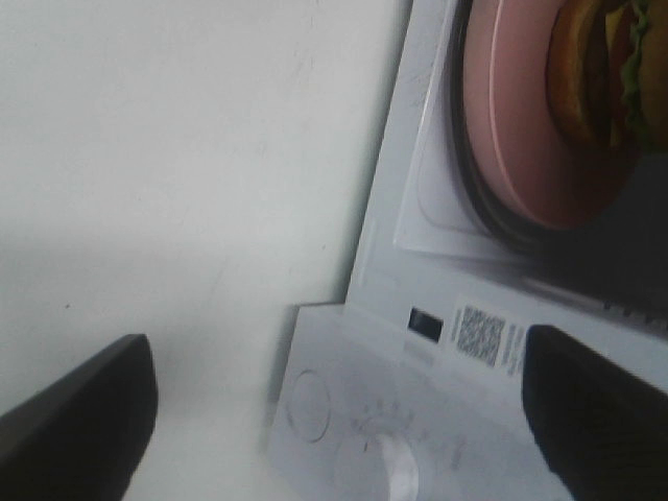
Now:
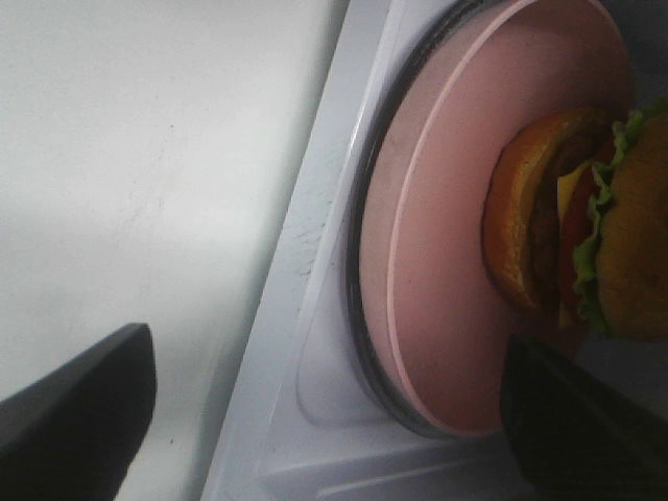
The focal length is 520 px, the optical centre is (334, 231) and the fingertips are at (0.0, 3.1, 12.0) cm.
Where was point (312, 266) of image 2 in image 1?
[426, 96]
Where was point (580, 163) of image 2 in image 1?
[623, 5]
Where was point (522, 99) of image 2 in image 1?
out of view
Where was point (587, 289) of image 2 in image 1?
[632, 101]
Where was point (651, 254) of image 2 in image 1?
out of view
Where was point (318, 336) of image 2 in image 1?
[430, 155]
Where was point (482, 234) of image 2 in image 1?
[545, 80]
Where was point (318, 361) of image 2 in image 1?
[431, 174]
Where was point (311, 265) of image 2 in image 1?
[425, 95]
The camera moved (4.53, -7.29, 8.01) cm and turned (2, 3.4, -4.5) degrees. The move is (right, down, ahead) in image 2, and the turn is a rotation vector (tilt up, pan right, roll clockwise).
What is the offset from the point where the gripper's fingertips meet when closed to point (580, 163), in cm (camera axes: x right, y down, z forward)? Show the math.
Match in image 1: (623, 5)
Lens distortion: small
Corrected for the turn = (623, 5) rotated by (-2, -3.4, 4.5) degrees = (596, 54)
Disparity in y = 54 - 163 = -109 px
Pixels from centre = 54 - 231 = -177 px
Depth = (focal length · move down - pixels from centre · move ahead) / disparity = (520 · (-7.29) - (-177) · 8.01) / (-109) = (-3790.8 - (-1417.77)) / (-109) = -2373.03 / (-109) = 21.8 cm
Right of the camera = (x - centre x) · depth / focal length = (580 - 334) · 21.8 / 520 = 10.3 cm
Down from the camera = (y - centre y) · depth / focal length = (163 - 231) · 21.8 / 520 = -2.9 cm
From the fingertips = (right, down, depth) - fingertips = (10.3, -2.9, 21.8) - (0.0, 3.1, 12.0) = (10.3, -6.0, 9.8) cm
If I closed now, would that point be between the fingertips? no
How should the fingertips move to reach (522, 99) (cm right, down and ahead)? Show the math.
Match in image 1: out of view, so can't triangulate
Estimated depth ≈ 24.8 cm
Right of the camera = (x - centre x) · depth / focal length = (522 - 334) · 24.8 / 520 = 9.0 cm
Down from the camera = (y - centre y) · depth / focal length = (99 - 231) · 24.8 / 520 = -6.3 cm
From the fingertips = (right, down, depth) - fingertips = (9.0, -6.3, 24.8) - (0.0, 3.1, 12.0) = (9.0, -9.4, 12.8) cm
If I closed now, would that point be between the fingertips? no
